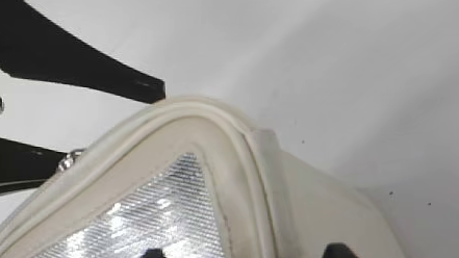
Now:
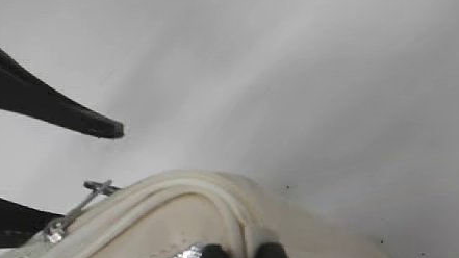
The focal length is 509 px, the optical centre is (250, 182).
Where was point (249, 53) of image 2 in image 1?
[257, 12]
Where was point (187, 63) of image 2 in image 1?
[197, 22]
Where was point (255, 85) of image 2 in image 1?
[262, 43]
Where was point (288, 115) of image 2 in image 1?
[293, 72]
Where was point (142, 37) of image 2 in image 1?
out of view
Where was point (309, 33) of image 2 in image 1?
out of view
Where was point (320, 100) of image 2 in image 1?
[324, 57]
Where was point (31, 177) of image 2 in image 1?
[45, 132]
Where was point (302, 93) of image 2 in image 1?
[307, 50]
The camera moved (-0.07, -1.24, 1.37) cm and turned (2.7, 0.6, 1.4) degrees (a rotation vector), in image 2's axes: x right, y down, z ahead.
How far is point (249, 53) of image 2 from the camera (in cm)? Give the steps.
Same point in image 1: (257, 12)
Lens distortion: small
Corrected for the turn = (257, 12) rotated by (-2.7, -0.6, -1.4) degrees = (248, 38)
Parallax in y = 38 - 53 = -15 px
Pixels from centre = 38 - 182 = -144 px
Depth = (focal length * move down - pixels from centre * move ahead) / parallax = (509 * (-1.24) - (-144) * 1.37) / (-15) = (-631.16 - (-197.28)) / (-15) = -433.88 / (-15) = 28.9 cm
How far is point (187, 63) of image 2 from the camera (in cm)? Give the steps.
Same point in image 1: (197, 22)
Lens distortion: small
Corrected for the turn = (197, 22) rotated by (-2.7, -0.6, -1.4) degrees = (189, 49)
Parallax in y = 49 - 63 = -14 px
Pixels from centre = 49 - 182 = -133 px
Depth = (focal length * move down - pixels from centre * move ahead) / parallax = (509 * (-1.24) - (-133) * 1.37) / (-14) = (-631.16 - (-182.21)) / (-14) = -448.95 / (-14) = 32.1 cm
